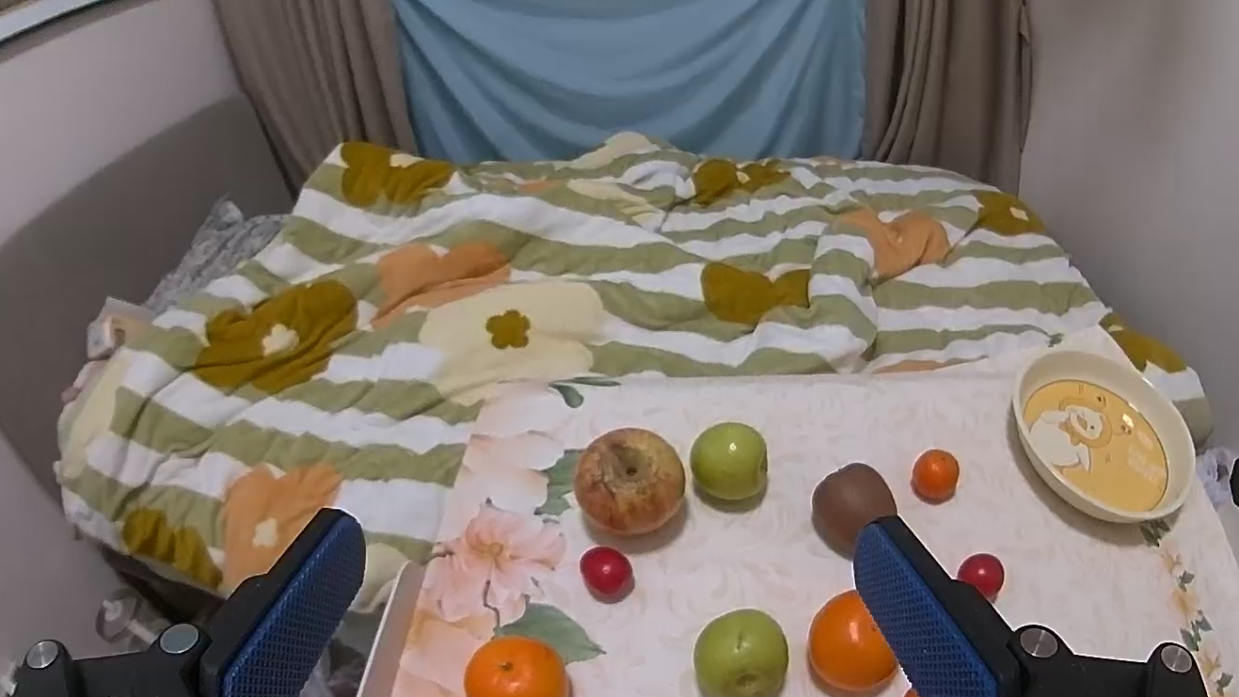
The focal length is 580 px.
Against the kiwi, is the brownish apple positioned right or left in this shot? Left.
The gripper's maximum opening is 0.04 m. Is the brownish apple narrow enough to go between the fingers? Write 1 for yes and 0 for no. 0
